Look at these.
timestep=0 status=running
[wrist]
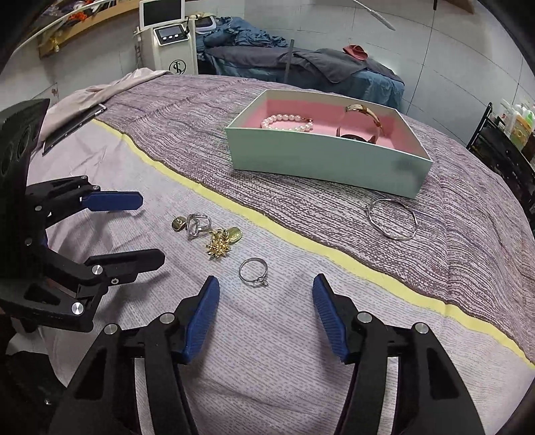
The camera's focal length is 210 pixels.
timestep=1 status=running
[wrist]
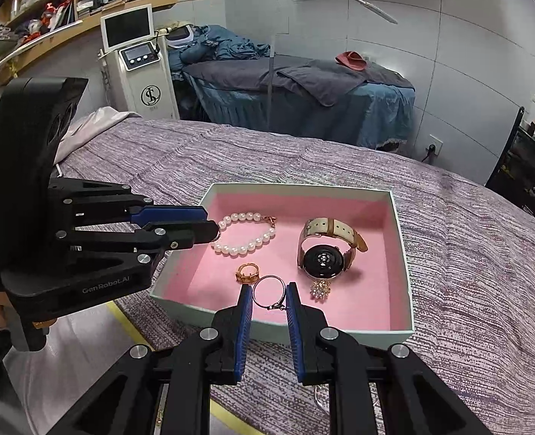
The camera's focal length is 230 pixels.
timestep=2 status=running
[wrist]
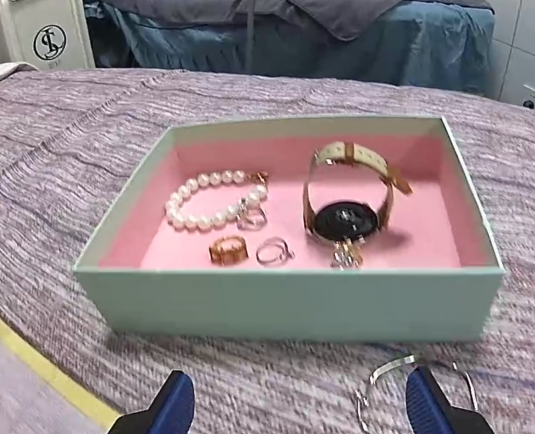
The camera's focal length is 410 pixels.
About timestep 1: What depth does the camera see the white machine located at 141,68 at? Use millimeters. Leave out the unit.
1045

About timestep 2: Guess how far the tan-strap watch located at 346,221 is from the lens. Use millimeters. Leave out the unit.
242

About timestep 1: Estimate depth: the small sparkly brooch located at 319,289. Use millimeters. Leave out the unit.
196

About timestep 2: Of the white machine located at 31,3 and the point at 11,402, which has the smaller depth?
point at 11,402

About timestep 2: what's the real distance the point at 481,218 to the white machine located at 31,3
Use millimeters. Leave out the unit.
1563

